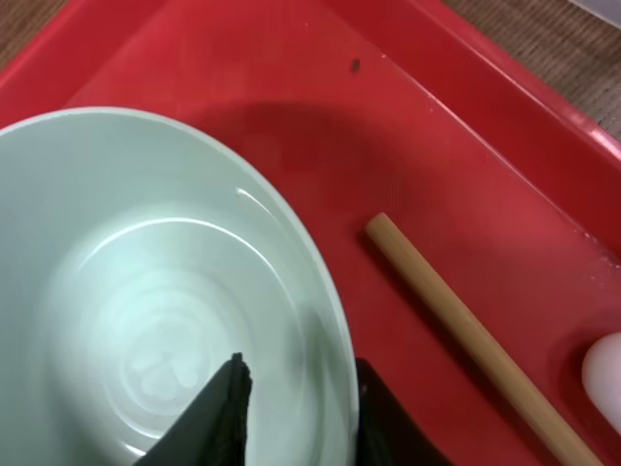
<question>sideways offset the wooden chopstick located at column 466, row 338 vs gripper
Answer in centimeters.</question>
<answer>Should be 4.5 centimeters right.</answer>
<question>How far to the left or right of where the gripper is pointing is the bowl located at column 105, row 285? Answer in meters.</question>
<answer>It's 0.060 meters left.</answer>
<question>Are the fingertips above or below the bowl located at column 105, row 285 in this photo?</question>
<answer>In the photo, the fingertips are below the bowl located at column 105, row 285.</answer>
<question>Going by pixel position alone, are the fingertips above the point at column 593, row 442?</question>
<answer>Yes.</answer>
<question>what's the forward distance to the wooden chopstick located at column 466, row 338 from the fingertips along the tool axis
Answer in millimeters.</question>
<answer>It's 16 millimeters.</answer>
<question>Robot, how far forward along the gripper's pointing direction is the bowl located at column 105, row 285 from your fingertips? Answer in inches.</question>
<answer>About 1.6 inches along the axis.</answer>
